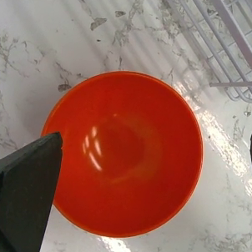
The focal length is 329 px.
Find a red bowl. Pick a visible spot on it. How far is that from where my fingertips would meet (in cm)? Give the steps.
Where the fingertips would meet: pixel (155, 140), depth ~ 14.9 cm
Red bowl: pixel (123, 152), depth ~ 26.0 cm
Ahead = object depth - fingertip depth = 26.0 - 14.9 = 11.1 cm
Right of the fingertips ~ -2.7 cm
Down from the fingertips ~ 2.4 cm
Distance = sqrt(ahead**2 + right**2 + down**2) = sqrt(11.1**2 + (-2.7)**2 + 2.4**2) = 11.7 cm
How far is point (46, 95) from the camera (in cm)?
26.6
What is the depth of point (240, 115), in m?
0.306
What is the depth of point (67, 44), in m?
0.272
